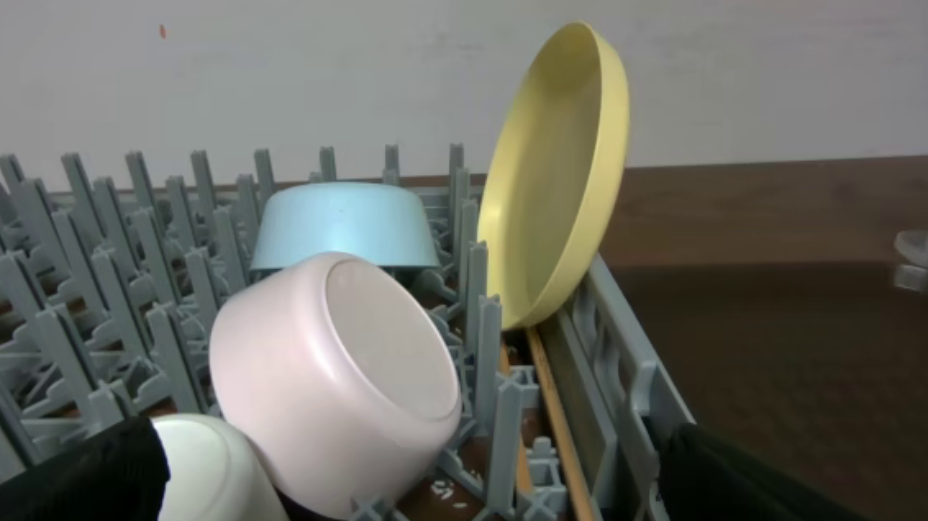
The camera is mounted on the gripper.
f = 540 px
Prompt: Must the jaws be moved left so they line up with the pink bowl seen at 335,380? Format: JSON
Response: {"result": true}

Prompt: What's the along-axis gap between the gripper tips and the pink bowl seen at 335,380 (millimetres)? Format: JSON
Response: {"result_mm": 79}

